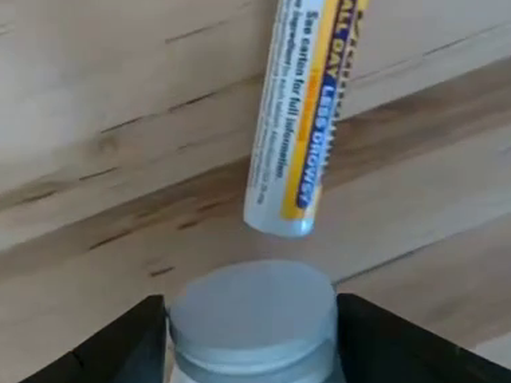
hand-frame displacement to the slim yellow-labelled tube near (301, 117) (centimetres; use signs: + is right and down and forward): [0.7, -4.7, -0.1]
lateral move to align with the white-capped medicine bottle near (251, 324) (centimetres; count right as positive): -0.3
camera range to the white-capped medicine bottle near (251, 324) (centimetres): 9.4
